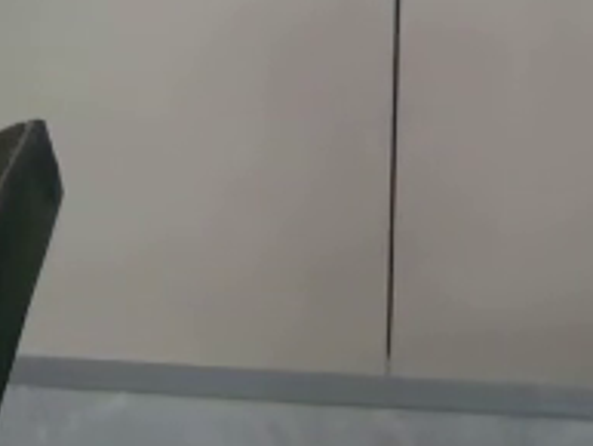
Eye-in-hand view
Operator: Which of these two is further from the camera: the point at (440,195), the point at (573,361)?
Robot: the point at (573,361)
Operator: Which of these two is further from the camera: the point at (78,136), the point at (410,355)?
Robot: the point at (410,355)
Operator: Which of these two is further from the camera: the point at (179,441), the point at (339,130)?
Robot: the point at (179,441)
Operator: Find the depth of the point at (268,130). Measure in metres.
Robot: 0.598 meters
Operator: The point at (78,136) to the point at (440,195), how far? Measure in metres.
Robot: 0.227 meters
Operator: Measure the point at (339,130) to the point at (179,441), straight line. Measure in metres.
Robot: 0.378 meters
